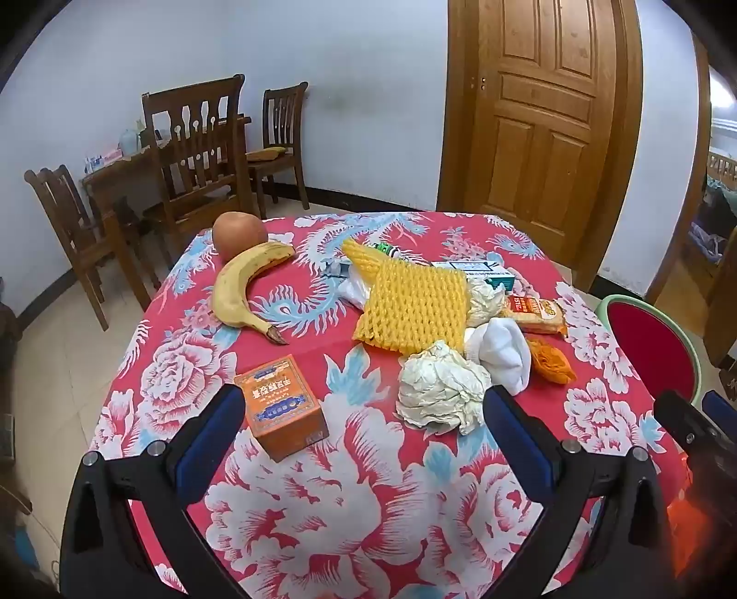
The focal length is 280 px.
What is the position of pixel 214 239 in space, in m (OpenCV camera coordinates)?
(-0.197, -0.086, 0.324)

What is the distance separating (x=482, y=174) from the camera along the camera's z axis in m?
1.431

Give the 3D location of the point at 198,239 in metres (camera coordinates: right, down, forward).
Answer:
(-0.289, -0.114, 0.417)

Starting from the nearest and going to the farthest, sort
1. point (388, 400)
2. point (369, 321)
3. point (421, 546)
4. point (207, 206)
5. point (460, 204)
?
point (421, 546)
point (388, 400)
point (369, 321)
point (207, 206)
point (460, 204)

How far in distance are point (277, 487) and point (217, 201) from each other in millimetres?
1168

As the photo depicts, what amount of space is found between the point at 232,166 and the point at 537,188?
154.7cm

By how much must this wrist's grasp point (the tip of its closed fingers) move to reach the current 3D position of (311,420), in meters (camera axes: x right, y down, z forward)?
(-0.032, 0.034, 0.027)

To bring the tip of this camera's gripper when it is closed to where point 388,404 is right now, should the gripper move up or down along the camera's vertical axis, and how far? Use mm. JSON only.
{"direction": "down", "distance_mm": 39}

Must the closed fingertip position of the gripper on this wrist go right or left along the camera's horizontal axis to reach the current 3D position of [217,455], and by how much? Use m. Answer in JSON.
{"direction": "left", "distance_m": 0.051}

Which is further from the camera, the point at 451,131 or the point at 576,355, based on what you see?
the point at 451,131

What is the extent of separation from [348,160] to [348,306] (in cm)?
164.5

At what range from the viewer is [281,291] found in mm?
309

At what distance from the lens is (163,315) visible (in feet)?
0.899

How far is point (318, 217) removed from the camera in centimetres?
46.4

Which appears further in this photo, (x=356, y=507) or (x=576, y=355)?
(x=576, y=355)

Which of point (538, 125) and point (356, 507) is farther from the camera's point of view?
point (538, 125)

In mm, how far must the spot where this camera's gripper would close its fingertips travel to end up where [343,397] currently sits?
88

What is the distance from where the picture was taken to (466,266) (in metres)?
0.312

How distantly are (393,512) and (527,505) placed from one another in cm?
9.4

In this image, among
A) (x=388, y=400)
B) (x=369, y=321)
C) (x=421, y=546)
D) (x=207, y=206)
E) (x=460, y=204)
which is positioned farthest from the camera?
(x=460, y=204)

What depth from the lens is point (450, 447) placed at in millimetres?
176

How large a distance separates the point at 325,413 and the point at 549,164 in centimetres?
163.5

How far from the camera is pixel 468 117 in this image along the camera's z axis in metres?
1.197

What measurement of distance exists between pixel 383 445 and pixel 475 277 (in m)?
0.198

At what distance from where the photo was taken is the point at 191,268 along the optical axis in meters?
0.349

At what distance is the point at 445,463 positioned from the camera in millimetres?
167

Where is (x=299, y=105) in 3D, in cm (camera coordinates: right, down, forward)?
(-42.9, -127.8, 144.3)
